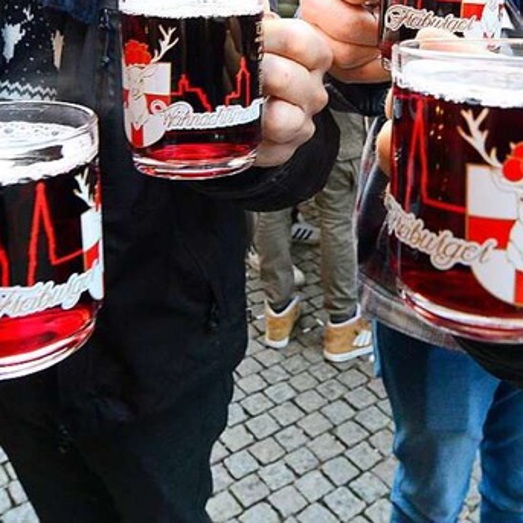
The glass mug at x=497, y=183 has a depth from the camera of 13.2 in.
